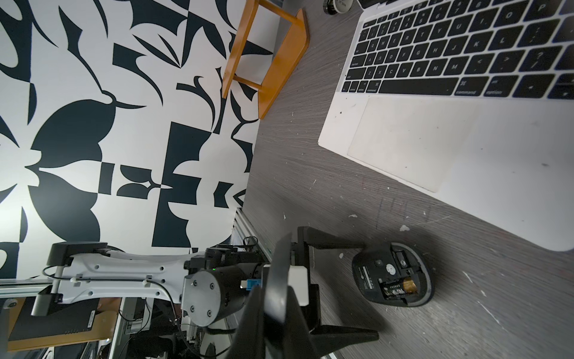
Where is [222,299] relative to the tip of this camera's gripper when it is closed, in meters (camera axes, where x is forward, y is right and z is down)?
(0.132, -0.062, 0.074)

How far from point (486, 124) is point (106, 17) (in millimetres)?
847

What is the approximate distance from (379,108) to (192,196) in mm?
669

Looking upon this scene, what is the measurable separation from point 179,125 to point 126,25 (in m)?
0.282

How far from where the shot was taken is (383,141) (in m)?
0.267

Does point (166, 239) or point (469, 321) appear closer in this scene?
point (469, 321)

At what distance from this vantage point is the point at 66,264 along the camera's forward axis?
278 millimetres

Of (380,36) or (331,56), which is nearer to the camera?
(380,36)

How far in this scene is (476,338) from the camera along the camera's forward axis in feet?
0.558

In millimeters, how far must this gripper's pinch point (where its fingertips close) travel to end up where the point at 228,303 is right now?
171

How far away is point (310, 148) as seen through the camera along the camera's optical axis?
42.5 centimetres

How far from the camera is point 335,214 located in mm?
334

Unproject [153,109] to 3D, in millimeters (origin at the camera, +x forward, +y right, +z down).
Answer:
(643, -394, -213)

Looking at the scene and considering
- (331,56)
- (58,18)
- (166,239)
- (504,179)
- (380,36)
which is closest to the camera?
(504,179)

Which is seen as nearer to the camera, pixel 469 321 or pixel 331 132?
pixel 469 321

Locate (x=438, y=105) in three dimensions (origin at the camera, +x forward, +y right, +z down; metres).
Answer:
(0.215, 0.174, -0.076)

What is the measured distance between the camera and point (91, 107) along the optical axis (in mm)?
579

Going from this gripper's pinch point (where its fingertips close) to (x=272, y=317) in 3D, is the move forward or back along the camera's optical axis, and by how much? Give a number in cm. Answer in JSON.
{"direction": "back", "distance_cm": 2.3}

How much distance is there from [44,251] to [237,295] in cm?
74.3

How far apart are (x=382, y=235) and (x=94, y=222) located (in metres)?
0.814

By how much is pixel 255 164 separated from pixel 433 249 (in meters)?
0.568

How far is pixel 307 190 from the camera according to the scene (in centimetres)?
41.6

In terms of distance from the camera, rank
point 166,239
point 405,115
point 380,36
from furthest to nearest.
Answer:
point 166,239
point 380,36
point 405,115

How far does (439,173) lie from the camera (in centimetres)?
20.5

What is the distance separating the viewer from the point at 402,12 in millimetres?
266

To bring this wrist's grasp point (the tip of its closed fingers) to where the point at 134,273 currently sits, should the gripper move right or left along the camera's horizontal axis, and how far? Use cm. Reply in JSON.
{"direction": "left", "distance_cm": 21.0}

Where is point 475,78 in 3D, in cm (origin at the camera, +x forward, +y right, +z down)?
(19.0, 18.8, -9.0)
